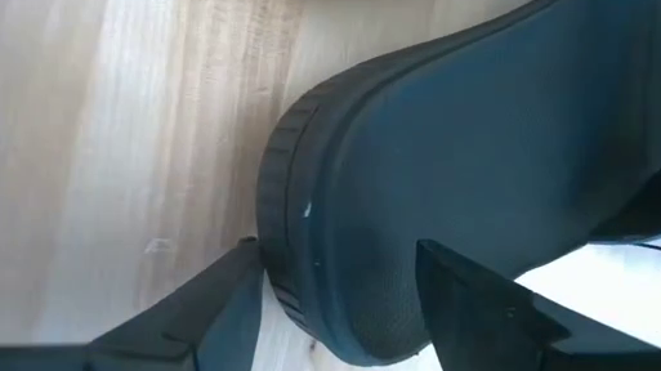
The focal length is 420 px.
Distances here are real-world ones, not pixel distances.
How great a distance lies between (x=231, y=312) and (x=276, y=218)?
0.118ft

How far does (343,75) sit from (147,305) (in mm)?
79

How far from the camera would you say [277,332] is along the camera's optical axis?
122mm

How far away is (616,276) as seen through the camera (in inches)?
9.23

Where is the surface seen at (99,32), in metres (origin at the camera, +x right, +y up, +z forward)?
(-0.050, 0.033, 0.088)

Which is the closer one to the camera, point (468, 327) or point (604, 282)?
point (468, 327)

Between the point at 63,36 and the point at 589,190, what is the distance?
0.18 meters

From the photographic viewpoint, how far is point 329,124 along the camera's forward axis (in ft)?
0.33

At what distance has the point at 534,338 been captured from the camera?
0.07 metres

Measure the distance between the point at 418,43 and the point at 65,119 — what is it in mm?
105

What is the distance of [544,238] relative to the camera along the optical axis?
160mm

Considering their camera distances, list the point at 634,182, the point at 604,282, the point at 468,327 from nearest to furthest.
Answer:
the point at 468,327 < the point at 634,182 < the point at 604,282

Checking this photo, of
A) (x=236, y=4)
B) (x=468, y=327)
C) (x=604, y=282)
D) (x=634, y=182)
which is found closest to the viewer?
(x=468, y=327)

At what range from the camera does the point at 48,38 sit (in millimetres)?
83

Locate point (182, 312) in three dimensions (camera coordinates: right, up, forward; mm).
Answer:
(-23, -19, 62)

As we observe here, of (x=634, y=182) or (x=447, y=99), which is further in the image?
(x=634, y=182)

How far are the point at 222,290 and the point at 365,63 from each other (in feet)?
0.26

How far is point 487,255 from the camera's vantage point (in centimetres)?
14.3

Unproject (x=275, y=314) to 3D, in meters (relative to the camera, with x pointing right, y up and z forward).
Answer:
(-0.016, -0.038, 0.121)

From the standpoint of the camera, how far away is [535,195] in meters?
0.15

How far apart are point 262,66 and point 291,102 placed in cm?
1.3

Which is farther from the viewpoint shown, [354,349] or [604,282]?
[604,282]

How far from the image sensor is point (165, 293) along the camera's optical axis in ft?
0.34
